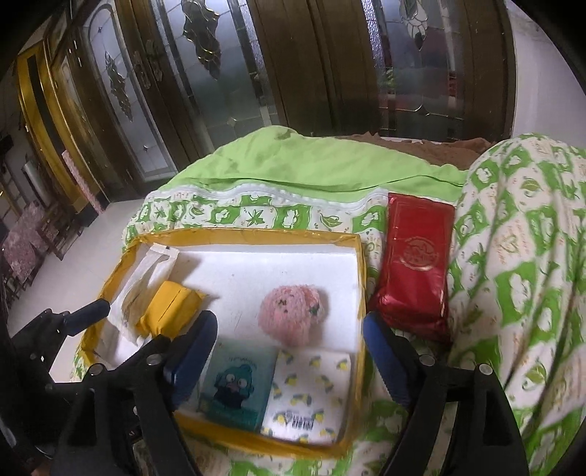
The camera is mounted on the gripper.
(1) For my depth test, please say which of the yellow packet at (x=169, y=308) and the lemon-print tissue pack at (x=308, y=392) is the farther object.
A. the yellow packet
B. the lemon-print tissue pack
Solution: A
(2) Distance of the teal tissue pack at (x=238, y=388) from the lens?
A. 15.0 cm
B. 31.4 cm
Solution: A
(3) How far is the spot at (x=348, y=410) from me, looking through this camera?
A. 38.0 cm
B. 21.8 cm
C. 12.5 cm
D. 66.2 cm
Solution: C
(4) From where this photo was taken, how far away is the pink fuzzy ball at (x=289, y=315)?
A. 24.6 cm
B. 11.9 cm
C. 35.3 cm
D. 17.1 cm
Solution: D
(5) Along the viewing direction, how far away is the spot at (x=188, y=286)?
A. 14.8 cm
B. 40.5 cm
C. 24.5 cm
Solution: C
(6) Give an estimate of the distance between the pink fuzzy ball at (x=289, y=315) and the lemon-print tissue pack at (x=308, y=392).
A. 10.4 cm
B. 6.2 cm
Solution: B
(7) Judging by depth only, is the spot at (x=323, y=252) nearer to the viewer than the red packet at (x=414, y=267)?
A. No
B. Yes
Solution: A
